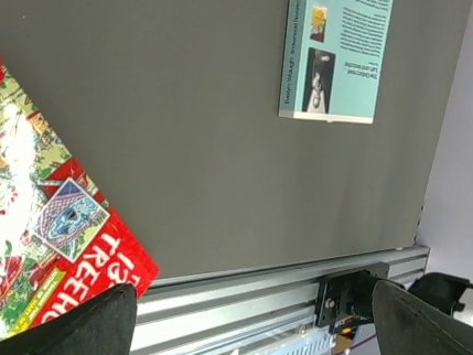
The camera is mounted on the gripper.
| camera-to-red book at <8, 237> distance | 231 mm. |
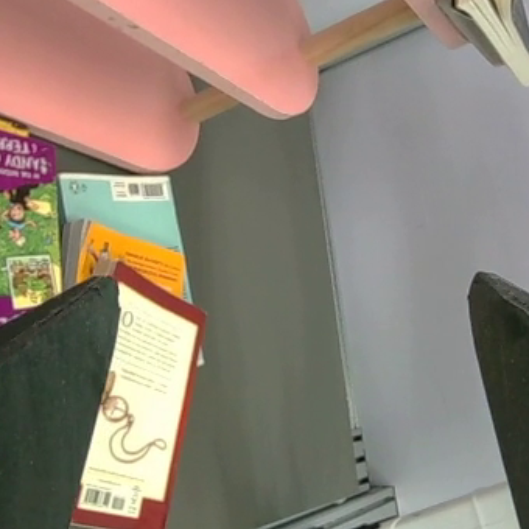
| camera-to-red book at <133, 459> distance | 488 mm. |
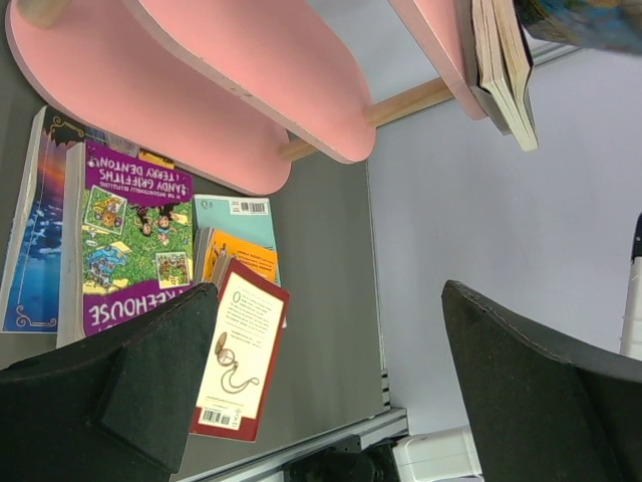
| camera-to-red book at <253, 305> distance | 505 mm. |
